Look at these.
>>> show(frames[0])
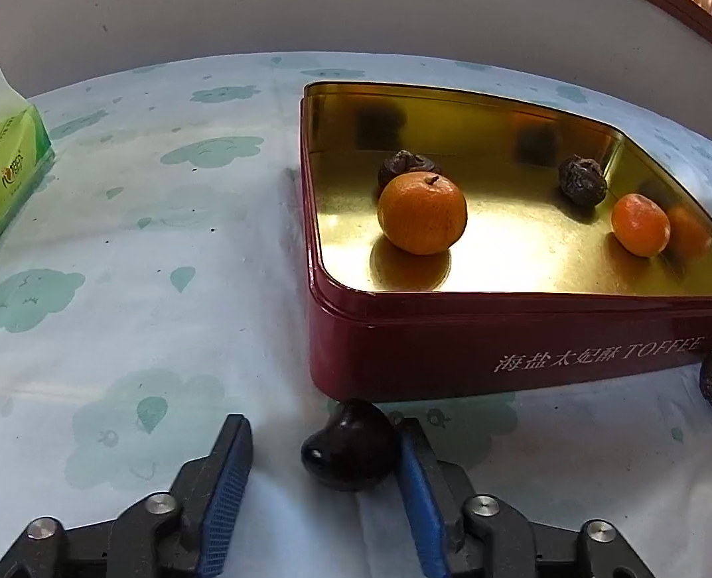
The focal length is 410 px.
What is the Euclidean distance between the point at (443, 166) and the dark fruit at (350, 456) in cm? 20.6 centimeters.
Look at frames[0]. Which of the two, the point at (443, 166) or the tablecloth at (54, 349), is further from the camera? The point at (443, 166).
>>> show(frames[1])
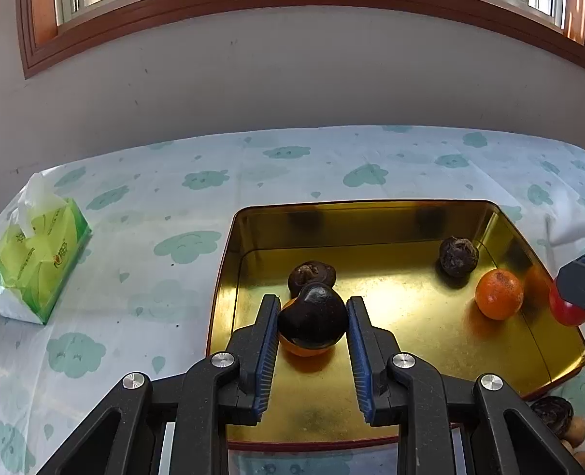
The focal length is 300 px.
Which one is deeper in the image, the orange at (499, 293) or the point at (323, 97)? The point at (323, 97).
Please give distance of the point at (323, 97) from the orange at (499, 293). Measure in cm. 50.3 centimeters.
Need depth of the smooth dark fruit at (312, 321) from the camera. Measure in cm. 10.6 centimeters.
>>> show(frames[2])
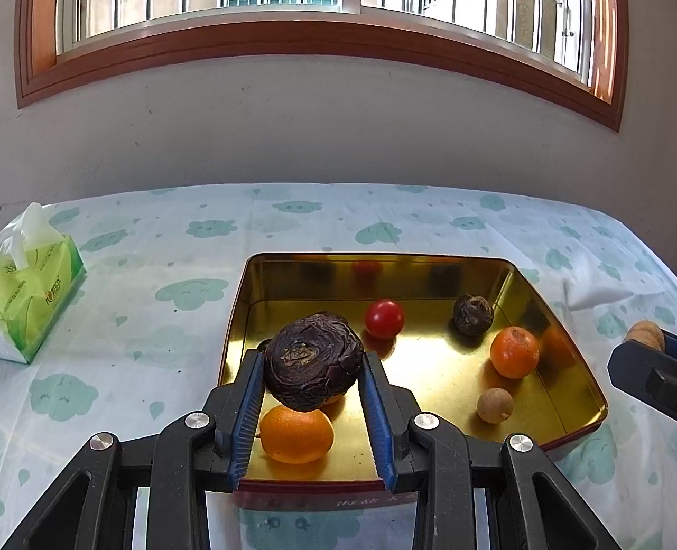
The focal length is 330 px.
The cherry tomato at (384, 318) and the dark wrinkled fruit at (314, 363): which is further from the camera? The cherry tomato.
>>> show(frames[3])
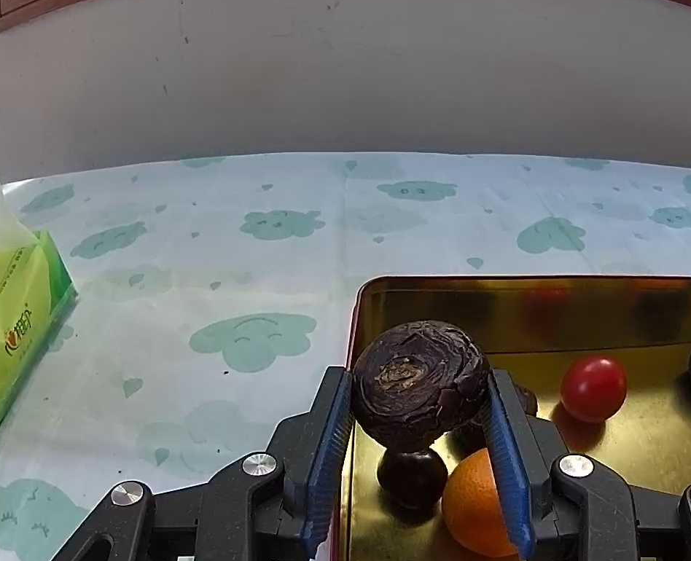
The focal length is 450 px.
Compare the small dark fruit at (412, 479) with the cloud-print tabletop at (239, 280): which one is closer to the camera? The small dark fruit.
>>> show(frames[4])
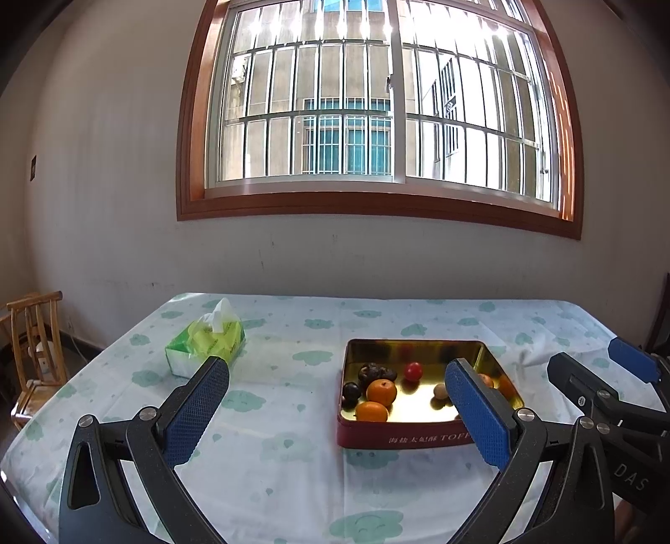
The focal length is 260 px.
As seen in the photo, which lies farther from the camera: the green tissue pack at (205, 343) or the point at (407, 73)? The point at (407, 73).
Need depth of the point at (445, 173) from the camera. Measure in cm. 87.2 centimeters.
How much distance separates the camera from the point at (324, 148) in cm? 88.0 centimeters.
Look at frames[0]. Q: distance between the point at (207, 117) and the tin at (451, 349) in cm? 27.9 centimeters.
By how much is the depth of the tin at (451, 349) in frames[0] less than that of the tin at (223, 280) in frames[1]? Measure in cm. 7.4 centimeters.
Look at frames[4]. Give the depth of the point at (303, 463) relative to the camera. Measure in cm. 23.2 centimeters.
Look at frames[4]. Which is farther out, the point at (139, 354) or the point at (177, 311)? The point at (177, 311).
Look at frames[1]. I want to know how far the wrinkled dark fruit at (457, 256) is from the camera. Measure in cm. 22.1 centimeters.
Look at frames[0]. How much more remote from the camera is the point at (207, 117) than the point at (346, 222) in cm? 9.1 centimeters.
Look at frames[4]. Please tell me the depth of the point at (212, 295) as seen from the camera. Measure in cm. 68.2 centimeters.
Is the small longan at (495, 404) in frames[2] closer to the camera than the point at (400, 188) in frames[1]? Yes.
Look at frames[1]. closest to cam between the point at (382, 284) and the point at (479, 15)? The point at (382, 284).
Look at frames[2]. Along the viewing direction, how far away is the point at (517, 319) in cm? 25.9 centimeters.
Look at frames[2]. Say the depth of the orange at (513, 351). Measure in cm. 21.0 centimeters.
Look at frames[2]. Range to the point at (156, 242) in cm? 34.1 centimeters.
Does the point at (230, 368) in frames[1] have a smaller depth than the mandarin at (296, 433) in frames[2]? Yes.
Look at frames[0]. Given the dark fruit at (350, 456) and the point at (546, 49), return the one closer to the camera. The dark fruit at (350, 456).
